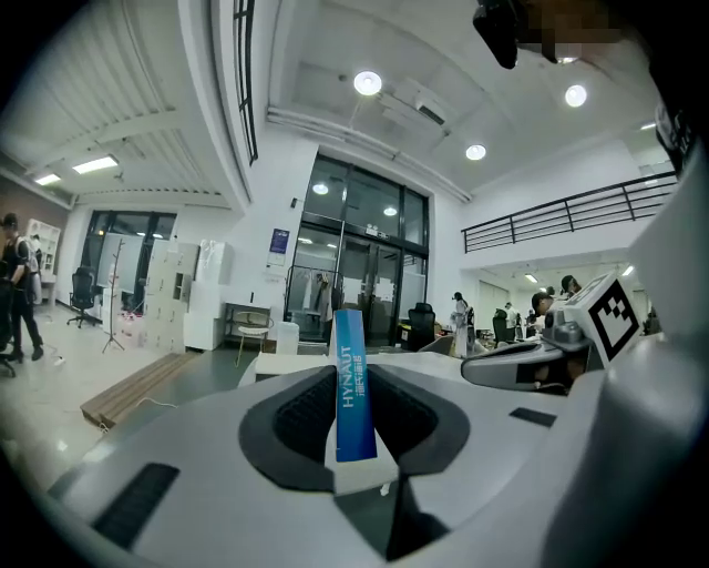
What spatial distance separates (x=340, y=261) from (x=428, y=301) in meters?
2.526

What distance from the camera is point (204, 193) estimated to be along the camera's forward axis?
2255 millimetres

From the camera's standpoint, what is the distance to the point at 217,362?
169.8cm

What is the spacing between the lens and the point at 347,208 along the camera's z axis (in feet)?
12.129

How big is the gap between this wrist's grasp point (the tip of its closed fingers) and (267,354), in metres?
0.552

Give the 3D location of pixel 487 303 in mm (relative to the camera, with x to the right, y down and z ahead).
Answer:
(4920, 655, 4945)

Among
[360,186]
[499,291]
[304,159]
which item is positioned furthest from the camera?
[499,291]

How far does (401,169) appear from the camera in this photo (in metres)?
3.931

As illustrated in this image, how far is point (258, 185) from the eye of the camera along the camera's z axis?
2.723 meters

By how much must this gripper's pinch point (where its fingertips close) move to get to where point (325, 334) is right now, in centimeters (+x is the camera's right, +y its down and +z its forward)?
(-51.1, 96.4, 323.0)

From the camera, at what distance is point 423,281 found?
4.334m

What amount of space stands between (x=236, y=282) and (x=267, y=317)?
0.860 metres

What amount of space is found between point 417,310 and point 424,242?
8.663 ft

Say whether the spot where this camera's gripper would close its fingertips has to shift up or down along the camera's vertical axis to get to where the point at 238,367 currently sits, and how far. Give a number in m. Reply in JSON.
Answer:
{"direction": "down", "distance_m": 0.969}

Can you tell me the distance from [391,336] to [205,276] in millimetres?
3897

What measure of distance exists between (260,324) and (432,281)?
4006 mm

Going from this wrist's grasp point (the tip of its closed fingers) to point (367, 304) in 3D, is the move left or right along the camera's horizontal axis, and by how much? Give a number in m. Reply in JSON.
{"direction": "right", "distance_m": 0.383}

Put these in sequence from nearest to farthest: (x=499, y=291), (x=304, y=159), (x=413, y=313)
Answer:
1. (x=413, y=313)
2. (x=304, y=159)
3. (x=499, y=291)

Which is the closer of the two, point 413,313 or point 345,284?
point 413,313

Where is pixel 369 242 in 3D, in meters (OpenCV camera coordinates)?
(0.458, -0.987, 3.783)

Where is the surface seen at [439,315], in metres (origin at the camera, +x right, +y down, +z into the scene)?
(2.345, 0.802, 4.038)

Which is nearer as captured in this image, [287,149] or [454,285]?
[287,149]

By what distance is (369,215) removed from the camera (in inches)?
154.29

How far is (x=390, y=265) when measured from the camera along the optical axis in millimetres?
3970

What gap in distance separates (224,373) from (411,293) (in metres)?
4.086

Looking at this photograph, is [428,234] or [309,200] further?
[428,234]

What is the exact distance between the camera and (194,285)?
1.915m
